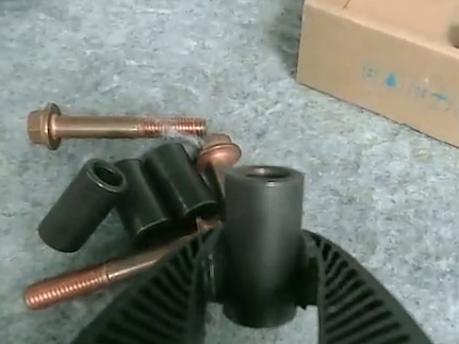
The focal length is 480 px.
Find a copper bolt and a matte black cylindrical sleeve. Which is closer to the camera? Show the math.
Copper bolt: pixel (48, 127), depth ~ 20.4 cm
Matte black cylindrical sleeve: pixel (84, 205), depth ~ 17.3 cm
Comparison: 17.3 < 20.4
Answer: matte black cylindrical sleeve
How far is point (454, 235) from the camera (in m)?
0.199
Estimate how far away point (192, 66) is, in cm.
24.4
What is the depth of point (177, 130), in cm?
21.6
